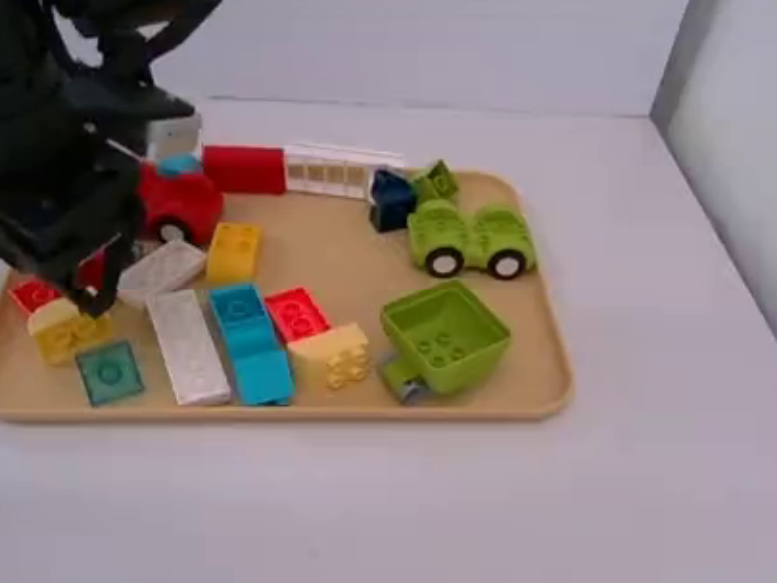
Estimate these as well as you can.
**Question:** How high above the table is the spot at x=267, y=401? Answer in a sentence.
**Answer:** Relative to the table, the height of the spot at x=267, y=401 is 1.6 centimeters.

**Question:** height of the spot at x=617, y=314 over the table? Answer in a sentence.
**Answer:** Measured up from the table, the spot at x=617, y=314 is at 0.0 centimeters.

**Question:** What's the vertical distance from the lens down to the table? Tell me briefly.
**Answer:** The lens's height over the table is 37.5 centimeters.

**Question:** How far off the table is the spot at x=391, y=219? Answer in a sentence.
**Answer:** Relative to the table, the height of the spot at x=391, y=219 is 1.8 centimeters.

